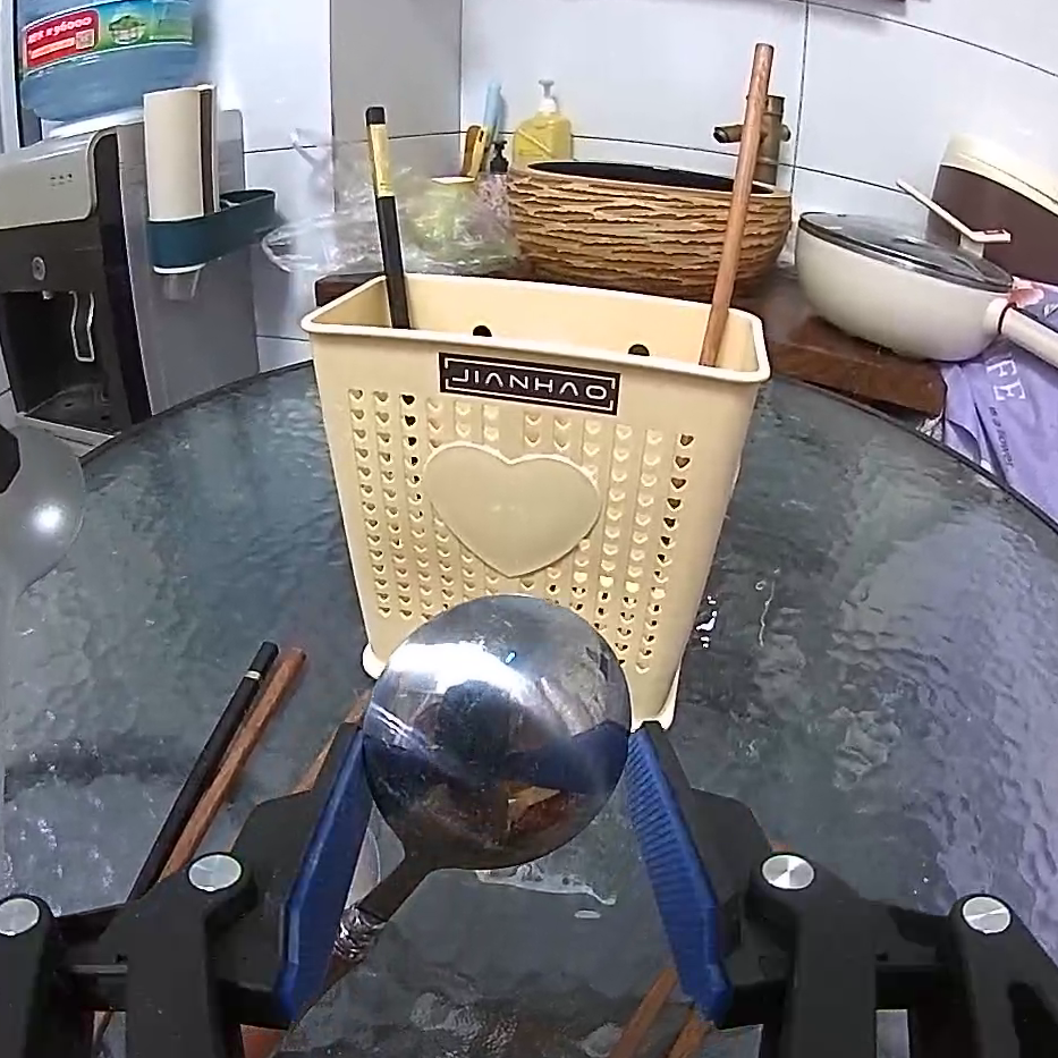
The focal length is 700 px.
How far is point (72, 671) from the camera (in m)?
0.291
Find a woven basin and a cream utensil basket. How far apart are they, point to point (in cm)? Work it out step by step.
Woven basin: at (640, 228), depth: about 71.8 cm
Cream utensil basket: at (507, 448), depth: about 21.2 cm
Gap in the image plane: about 37.5 cm
Depth gap = 71.8 - 21.2 = 50.6 cm
Distance = sqrt(gap in the image plane^2 + depth gap^2) = sqrt(37.5^2 + 50.6^2) = 63.0 cm
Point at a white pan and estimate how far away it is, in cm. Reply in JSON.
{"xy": [885, 284], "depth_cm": 62.6}
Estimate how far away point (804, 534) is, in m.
0.396
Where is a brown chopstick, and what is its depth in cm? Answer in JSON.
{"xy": [633, 1037], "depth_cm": 17.2}
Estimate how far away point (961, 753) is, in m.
0.257
